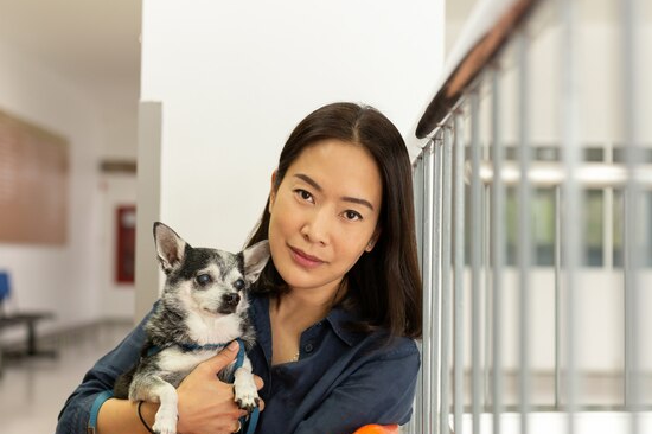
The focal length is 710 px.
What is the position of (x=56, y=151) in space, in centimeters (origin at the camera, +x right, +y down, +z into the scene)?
(-387, -94, 1013)

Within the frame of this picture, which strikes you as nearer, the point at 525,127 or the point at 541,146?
the point at 525,127

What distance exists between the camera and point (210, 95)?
229cm

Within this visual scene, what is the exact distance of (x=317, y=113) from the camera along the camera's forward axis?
1.53 m

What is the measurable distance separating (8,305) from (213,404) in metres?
8.27

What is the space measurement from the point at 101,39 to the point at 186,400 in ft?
25.7

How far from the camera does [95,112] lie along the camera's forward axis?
11868 millimetres

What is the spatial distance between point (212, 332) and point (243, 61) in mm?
1084

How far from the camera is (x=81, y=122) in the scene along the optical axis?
11.2 m

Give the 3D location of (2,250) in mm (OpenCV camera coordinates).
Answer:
(-3917, 410, 8549)

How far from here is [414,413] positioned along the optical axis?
2.06 m

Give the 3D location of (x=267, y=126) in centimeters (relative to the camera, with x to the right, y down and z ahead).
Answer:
(-19, -29, 230)

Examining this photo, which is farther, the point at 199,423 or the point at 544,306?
the point at 544,306

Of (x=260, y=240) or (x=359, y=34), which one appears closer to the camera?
(x=260, y=240)

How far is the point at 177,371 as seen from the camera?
1493mm

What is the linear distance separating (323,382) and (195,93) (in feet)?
3.88

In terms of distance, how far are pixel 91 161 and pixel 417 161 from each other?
10679mm

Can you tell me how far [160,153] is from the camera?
2286 mm

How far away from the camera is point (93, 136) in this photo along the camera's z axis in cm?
1177

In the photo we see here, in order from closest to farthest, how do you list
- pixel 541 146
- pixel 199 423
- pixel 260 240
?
pixel 199 423 < pixel 260 240 < pixel 541 146

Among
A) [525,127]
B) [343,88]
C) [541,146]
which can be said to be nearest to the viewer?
[525,127]

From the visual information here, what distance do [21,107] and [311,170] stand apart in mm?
8615

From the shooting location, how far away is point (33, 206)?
9.40m
